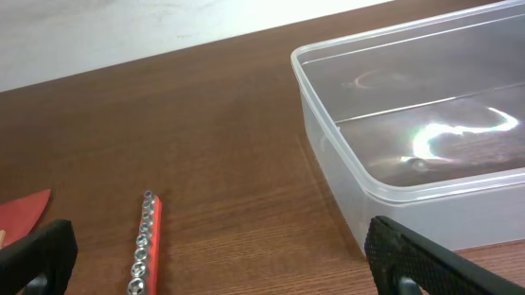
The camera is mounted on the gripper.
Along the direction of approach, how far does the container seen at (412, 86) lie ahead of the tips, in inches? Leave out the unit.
9.5

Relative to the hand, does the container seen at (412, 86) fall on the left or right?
right

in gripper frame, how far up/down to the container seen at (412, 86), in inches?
down by 1.3

